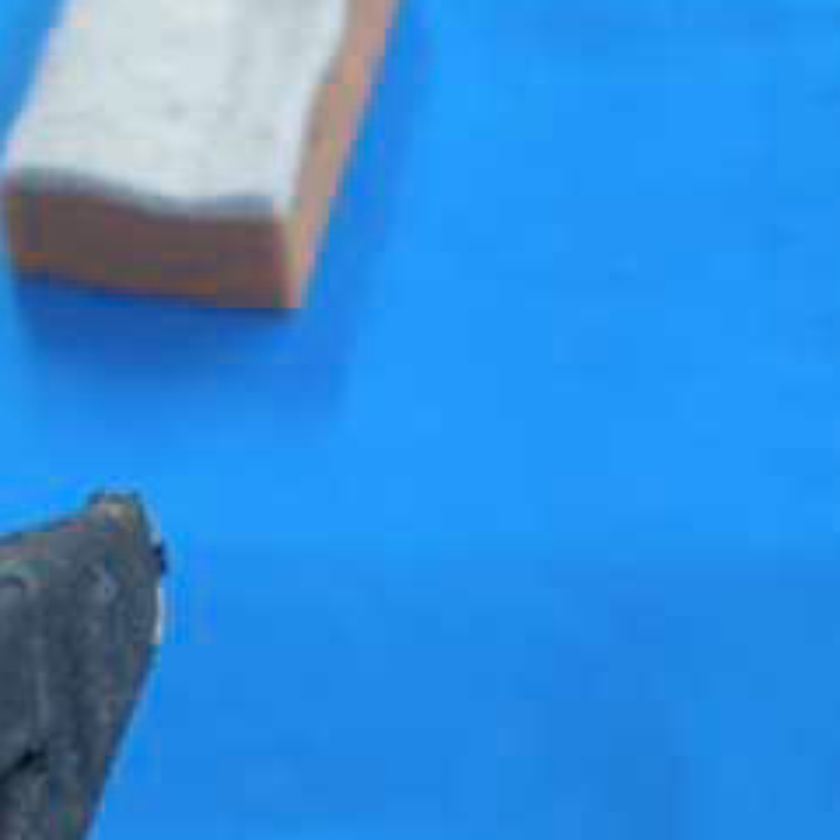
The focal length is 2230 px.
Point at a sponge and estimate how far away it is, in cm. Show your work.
Position in the image: (190, 110)
Edges: (61, 18), (361, 114)
Apparent span = √((361 - 61)² + (114 - 18)²) = 315 px
Actual span ≈ 6.1 cm
Distance from the camera = focal length × actual span / apparent span = 2230 × 6.1 / 315 = 43.2 cm
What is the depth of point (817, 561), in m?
0.38
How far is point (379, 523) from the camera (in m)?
0.39
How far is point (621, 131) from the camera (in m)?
0.45
